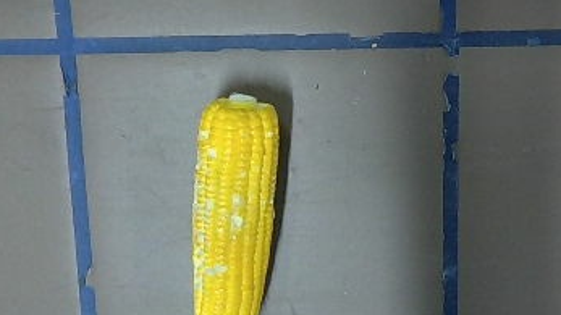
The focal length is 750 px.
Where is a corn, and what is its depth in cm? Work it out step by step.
Location: (238, 134)
Edges: (192, 234), (270, 240)
Size in the image = √((270 - 192)² + (240 - 234)²) = 78 px
Actual size ≈ 4.6 cm
Distance from the camera = focal length · actual size / size in the image = 750 · 4.6 / 78 = 44.2 cm
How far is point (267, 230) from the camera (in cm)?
45.4
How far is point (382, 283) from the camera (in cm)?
49.9
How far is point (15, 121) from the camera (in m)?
0.47
